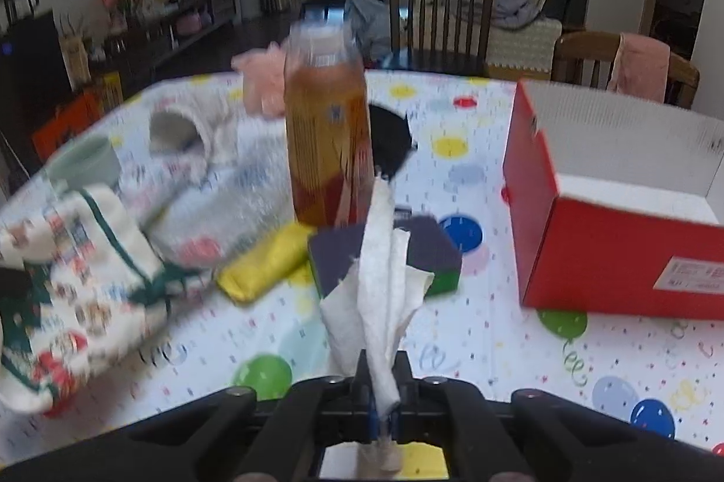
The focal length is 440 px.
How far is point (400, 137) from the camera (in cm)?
47.4
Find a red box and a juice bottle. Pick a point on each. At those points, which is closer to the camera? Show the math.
Red box: at (723, 245), depth ≈ 23.6 cm
Juice bottle: at (324, 77), depth ≈ 27.8 cm
Compare the depths: 23.6 < 27.8
Answer: red box
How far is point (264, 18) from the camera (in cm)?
395.0
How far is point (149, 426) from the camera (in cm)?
6.9
